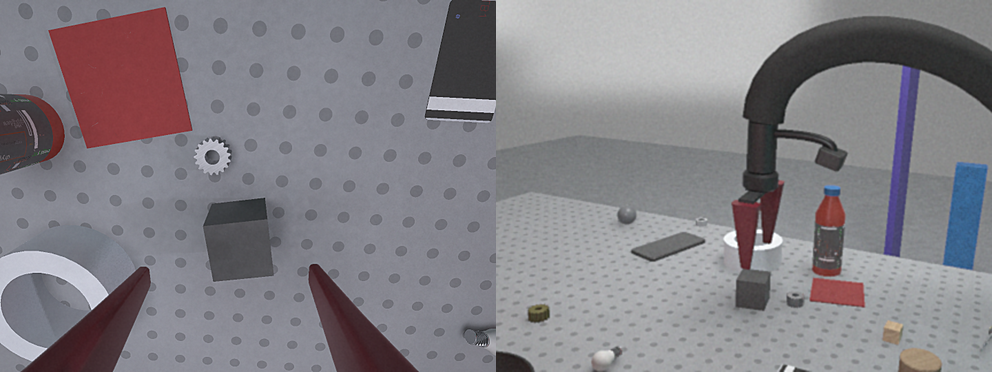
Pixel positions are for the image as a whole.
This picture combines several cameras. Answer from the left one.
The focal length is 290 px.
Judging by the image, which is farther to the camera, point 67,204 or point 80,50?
point 67,204

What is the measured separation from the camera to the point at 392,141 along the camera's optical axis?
9.53 inches

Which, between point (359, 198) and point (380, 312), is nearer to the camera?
point (359, 198)

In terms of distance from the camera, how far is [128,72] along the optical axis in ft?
0.748

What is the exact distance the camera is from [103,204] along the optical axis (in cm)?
26.3

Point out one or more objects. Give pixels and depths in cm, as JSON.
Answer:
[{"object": "gear", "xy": [210, 163], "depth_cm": 23.8}, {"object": "card", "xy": [465, 65], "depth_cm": 22.3}, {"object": "bulb", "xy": [482, 339], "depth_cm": 27.7}, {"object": "cube", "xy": [238, 240], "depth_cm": 21.8}, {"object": "tile", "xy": [122, 77], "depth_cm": 22.9}]

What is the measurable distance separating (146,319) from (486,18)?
0.392m

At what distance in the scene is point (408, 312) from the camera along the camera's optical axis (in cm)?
29.1

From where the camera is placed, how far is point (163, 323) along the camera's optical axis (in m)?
0.300

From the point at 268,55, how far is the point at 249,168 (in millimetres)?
91

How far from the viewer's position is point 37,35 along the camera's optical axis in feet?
0.734

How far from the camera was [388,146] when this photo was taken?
243mm

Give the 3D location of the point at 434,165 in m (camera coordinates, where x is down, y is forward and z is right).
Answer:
(-0.017, 0.247, 0.159)

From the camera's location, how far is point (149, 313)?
29.7 cm

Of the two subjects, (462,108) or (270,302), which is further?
(270,302)

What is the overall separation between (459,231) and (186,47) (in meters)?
0.285

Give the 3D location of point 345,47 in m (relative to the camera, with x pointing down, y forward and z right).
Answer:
(-0.106, 0.222, 0.075)

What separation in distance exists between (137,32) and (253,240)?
0.180m
